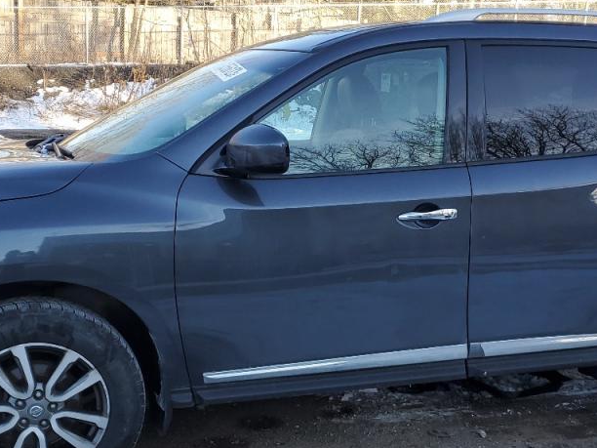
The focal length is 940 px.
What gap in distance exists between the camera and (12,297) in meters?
3.68

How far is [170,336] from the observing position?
12.3 ft

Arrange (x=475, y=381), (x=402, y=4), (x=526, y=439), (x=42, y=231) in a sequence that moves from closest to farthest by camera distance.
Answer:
(x=42, y=231)
(x=526, y=439)
(x=475, y=381)
(x=402, y=4)

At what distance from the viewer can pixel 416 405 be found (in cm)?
488

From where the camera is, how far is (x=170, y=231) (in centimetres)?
371

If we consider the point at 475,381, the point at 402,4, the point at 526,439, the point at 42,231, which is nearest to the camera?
the point at 42,231

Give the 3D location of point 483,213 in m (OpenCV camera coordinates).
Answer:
(0.80, -0.04, 4.08)

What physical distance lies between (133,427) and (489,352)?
1.61m

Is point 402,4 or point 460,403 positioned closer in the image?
point 460,403

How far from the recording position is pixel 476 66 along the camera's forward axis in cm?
426

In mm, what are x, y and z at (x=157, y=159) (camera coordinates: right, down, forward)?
(-564, -253, 3845)

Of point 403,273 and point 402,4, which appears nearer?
point 403,273

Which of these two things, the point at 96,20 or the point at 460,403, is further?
the point at 96,20

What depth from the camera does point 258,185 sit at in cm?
384

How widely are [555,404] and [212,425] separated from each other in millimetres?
1837

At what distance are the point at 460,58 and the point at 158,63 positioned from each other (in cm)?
2535

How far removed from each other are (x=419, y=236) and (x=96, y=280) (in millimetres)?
1344

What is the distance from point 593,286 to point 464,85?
1103 mm

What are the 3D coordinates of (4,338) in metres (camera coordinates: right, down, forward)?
(-1.10, 0.43, 3.54)

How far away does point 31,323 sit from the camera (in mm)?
3563

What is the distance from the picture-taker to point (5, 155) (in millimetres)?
4330

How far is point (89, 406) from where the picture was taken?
374 centimetres

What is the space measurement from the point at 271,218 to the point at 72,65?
25475 millimetres
